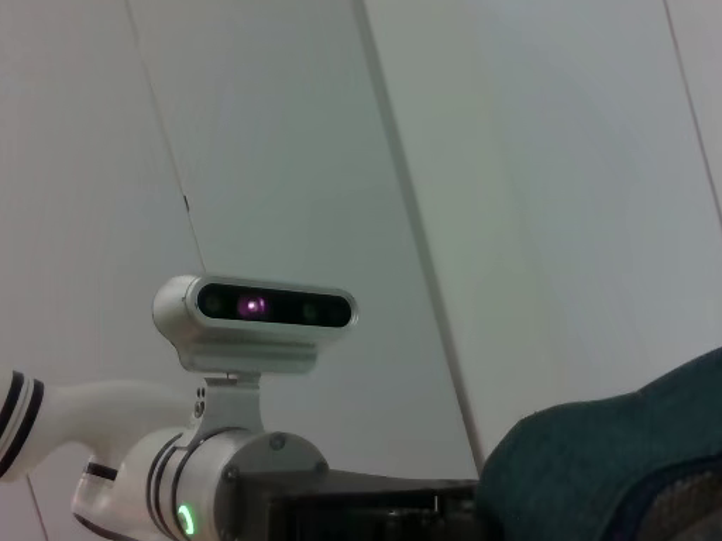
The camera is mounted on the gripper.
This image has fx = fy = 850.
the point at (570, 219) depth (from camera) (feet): 3.0
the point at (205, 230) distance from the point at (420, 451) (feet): 1.8
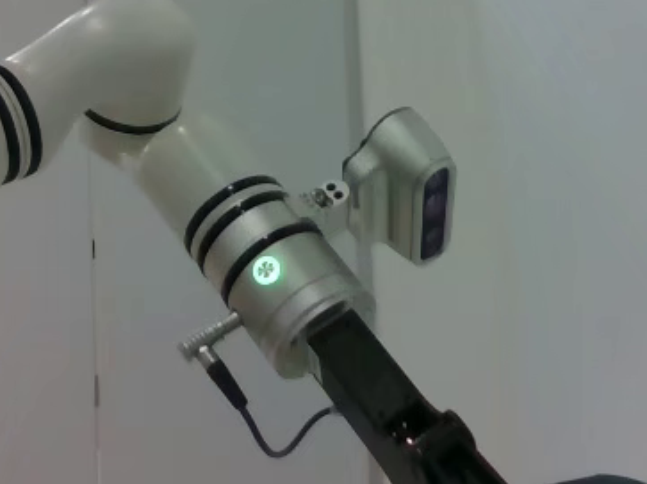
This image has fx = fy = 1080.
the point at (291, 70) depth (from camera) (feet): 5.1
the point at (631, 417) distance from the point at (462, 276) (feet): 1.1
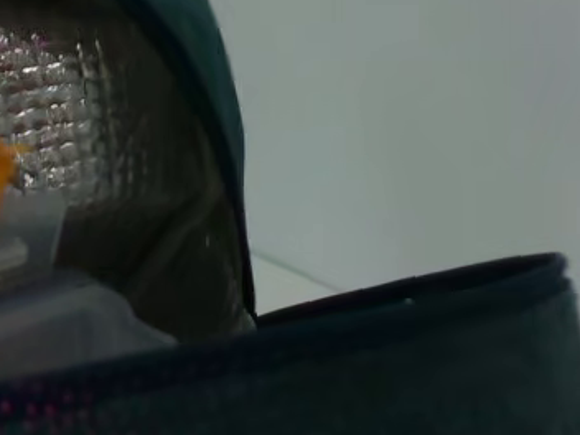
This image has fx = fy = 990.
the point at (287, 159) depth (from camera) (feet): 2.0
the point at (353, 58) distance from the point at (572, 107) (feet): 0.4
